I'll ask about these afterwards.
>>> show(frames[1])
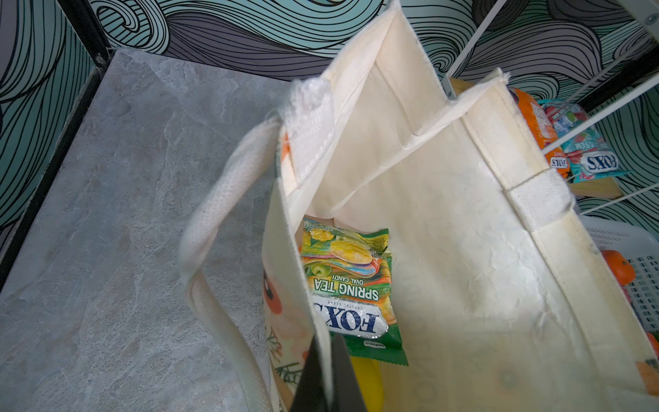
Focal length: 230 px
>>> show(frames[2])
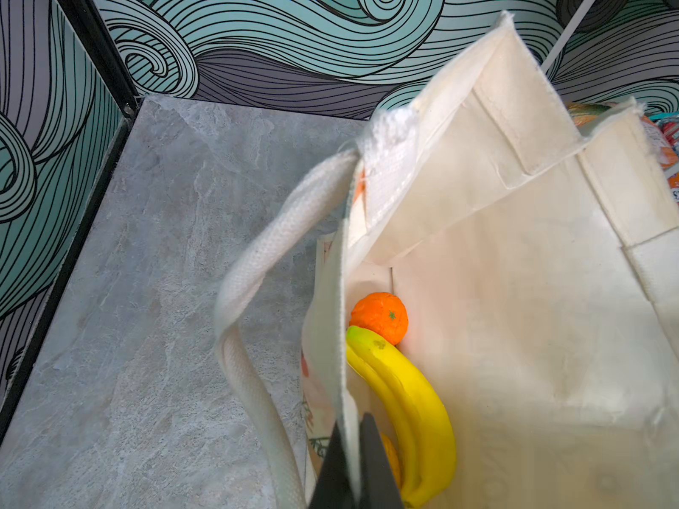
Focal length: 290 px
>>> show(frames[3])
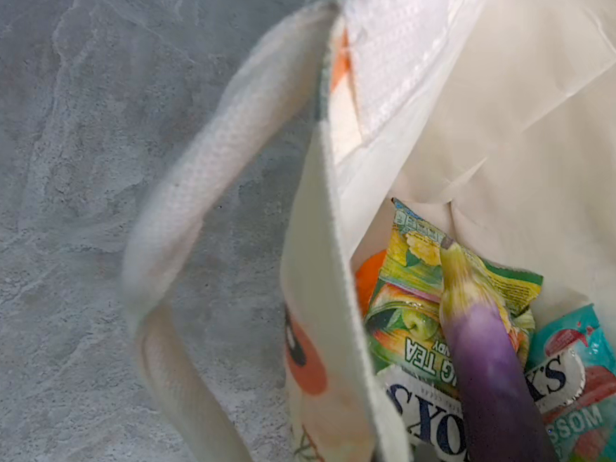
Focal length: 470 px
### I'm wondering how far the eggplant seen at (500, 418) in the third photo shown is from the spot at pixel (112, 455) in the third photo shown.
~23.4 centimetres

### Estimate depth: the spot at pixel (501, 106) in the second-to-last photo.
~14.5 centimetres

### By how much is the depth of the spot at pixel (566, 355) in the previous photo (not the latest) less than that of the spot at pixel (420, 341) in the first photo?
5.3 centimetres

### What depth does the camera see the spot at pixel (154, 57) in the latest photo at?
~42.8 centimetres

